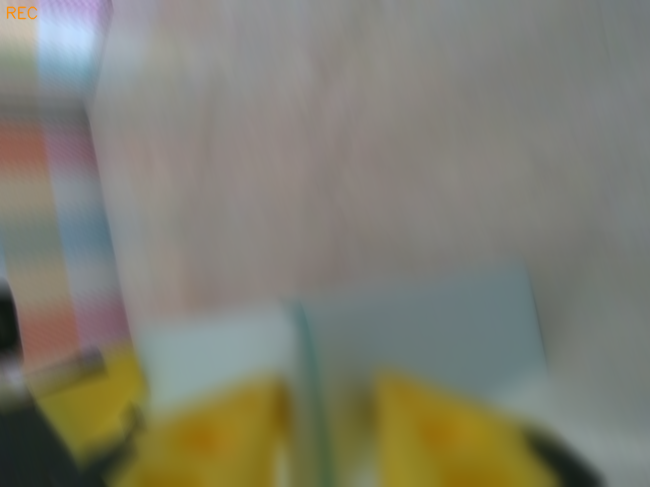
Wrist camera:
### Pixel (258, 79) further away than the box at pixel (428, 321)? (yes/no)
yes

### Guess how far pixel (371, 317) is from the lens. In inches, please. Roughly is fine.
4

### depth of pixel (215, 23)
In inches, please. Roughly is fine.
12

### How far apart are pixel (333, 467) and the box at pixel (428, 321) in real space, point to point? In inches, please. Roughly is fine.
2

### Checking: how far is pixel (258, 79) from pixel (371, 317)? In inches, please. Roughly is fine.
9

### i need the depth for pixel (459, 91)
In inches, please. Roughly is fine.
6

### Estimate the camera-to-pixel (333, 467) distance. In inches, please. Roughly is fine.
3

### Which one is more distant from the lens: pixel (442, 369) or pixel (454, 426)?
pixel (442, 369)

